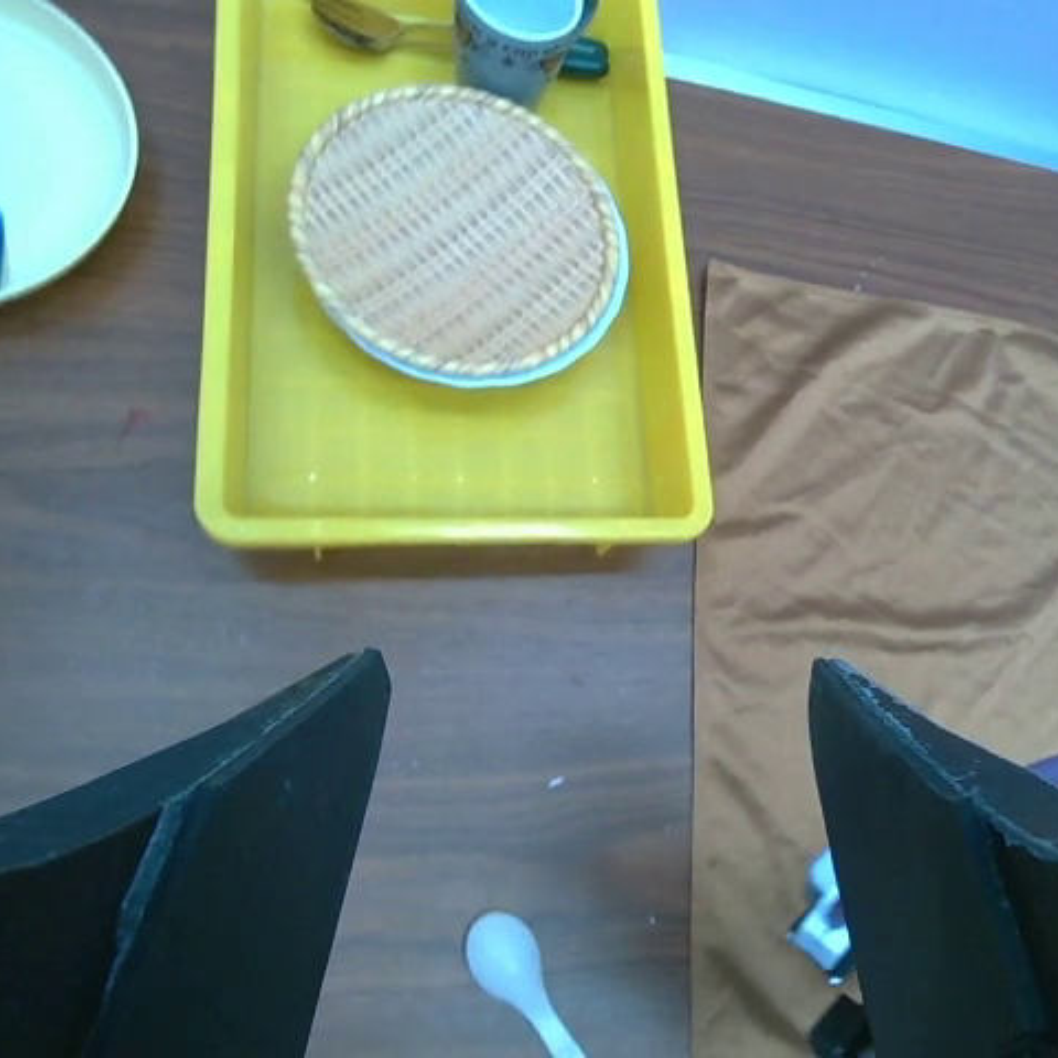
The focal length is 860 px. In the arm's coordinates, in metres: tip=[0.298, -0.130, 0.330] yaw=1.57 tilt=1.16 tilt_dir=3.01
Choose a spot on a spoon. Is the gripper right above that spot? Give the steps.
Spoon: at (503, 953)
Spot straight below the gripper: (436, 761)
Gap right in the image: about 0.038 m
Gap up in the image: about -0.091 m
Image right, in the arm's axes = (cos(yaw), sin(yaw)) = (cos(1.57), sin(1.57)) = (0.001, 1.000)
Image up, in the arm's axes = (-sin(yaw), cos(yaw)) = (-1.000, 0.001)
Move = gap right * image right + gap up * image up = 0.038 * (0.001, 1.000) + (-0.091) * (-1.000, 0.001) = (0.091, 0.038) m
Target = tip + move = (0.298, -0.130) + (0.091, 0.038) = (0.389, -0.092) m
Distance to move = sqrt(0.091^2 + 0.038^2) = 0.099 m
Lined up (within 0.02 m)? 0.099 >= 0.02, so no
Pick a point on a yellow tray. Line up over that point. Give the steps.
Yellow tray: at (327, 450)
Spot straight below the gripper: (436, 761)
Gap right in the image: about -0.069 m
Gap up in the image: about 0.159 m
Image right, in the arm's axes = (cos(yaw), sin(yaw)) = (cos(1.57), sin(1.57)) = (0.001, 1.000)
Image up, in the arm's axes = (-sin(yaw), cos(yaw)) = (-1.000, 0.001)
Move = gap right * image right + gap up * image up = -0.069 * (0.001, 1.000) + 0.159 * (-1.000, 0.001) = (-0.159, -0.069) m
Target = tip + move = (0.298, -0.130) + (-0.159, -0.069) = (0.139, -0.199) m
Distance to move = sqrt((-0.159)^2 + (-0.069)^2) = 0.173 m
Lined up already (within 0.02 m)? 0.173 >= 0.02, so no
